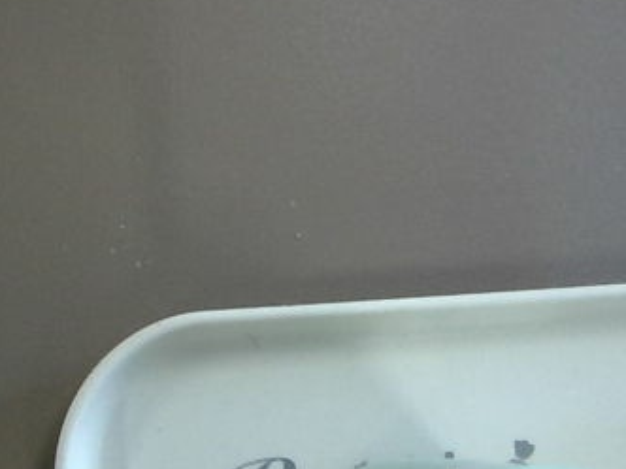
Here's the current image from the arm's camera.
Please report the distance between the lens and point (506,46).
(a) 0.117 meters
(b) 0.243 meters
b

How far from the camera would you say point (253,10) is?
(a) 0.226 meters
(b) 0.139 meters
a

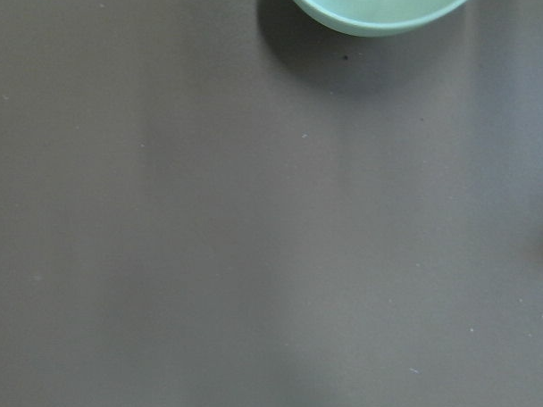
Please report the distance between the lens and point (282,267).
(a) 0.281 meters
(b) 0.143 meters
a

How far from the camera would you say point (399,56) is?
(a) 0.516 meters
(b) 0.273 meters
b

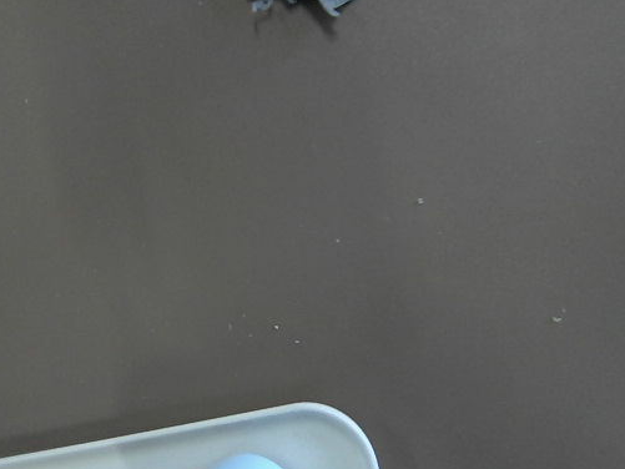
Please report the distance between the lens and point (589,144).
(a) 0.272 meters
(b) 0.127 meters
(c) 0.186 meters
a

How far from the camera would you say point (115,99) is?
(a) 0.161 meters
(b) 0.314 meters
b

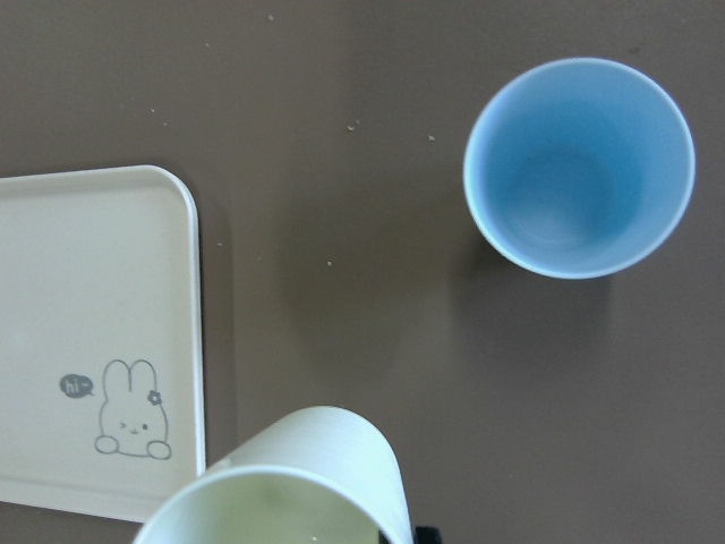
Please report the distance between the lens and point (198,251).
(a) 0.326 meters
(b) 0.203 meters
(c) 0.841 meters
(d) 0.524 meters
a

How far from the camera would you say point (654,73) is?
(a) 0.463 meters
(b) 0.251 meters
b

